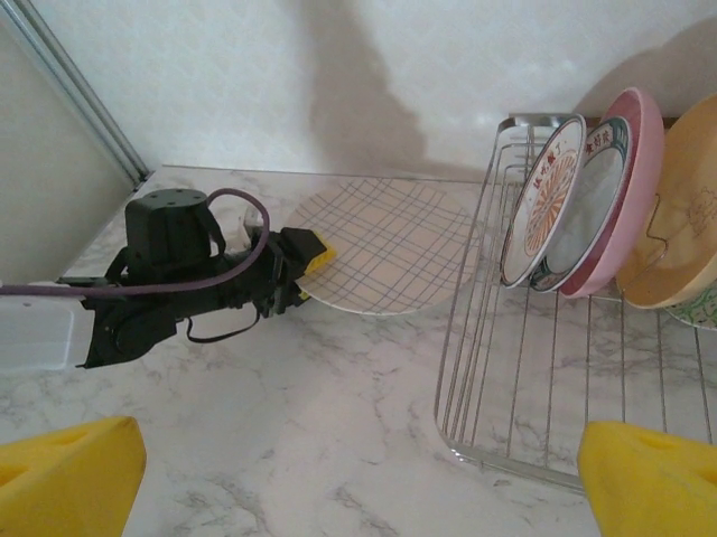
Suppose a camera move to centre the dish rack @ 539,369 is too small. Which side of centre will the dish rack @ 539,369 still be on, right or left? right
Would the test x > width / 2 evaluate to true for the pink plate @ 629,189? yes
